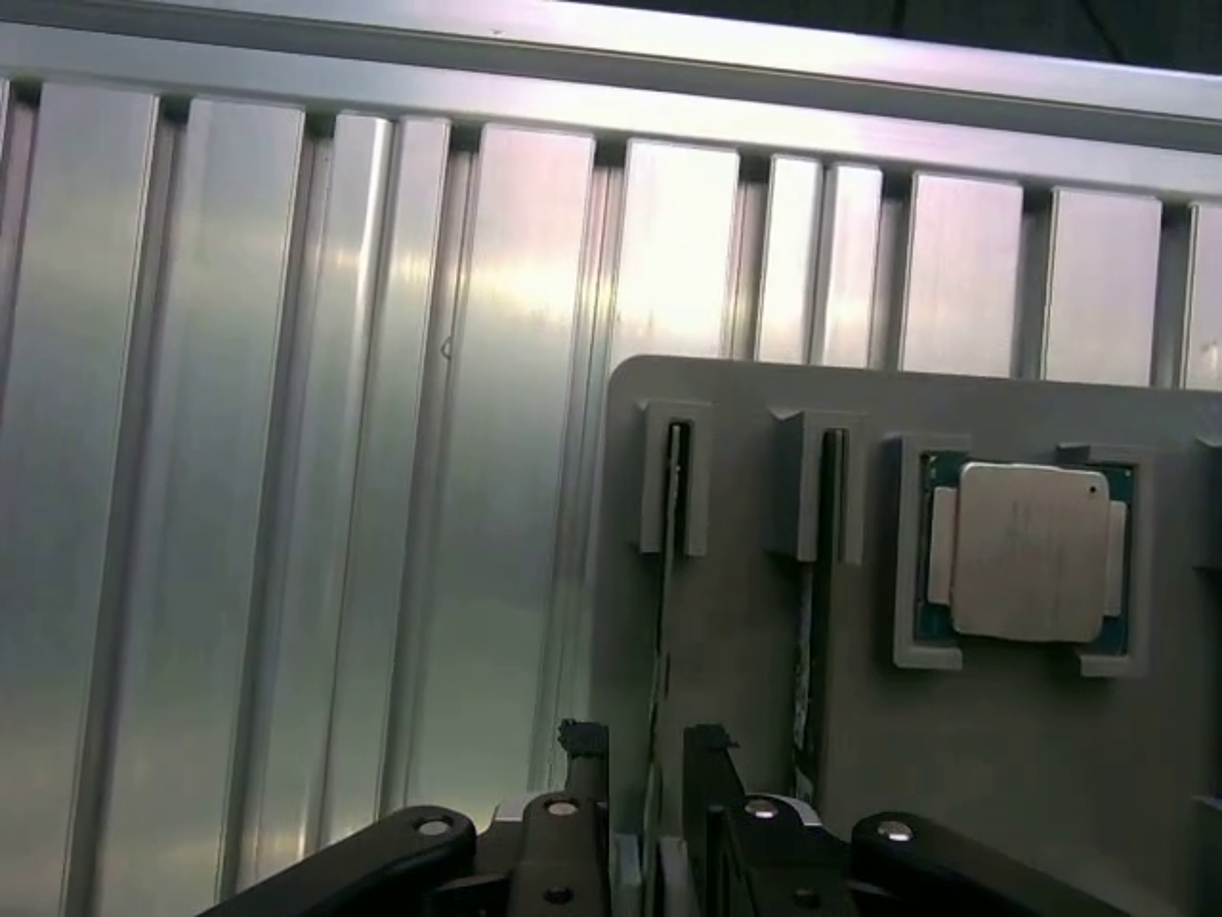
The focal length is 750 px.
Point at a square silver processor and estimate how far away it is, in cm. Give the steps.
Position in the image: (1028, 581)
Endpoints: (1027, 641), (1034, 467)
Apparent span = √((1034 - 1027)² + (641 - 467)²) = 174 px
Real span ≈ 4.2 cm
Distance from the camera = focal length · real span / apparent span = 750 · 4.2 / 174 = 18.1 cm
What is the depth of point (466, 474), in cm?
20.2
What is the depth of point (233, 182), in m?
0.204
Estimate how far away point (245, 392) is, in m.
0.202
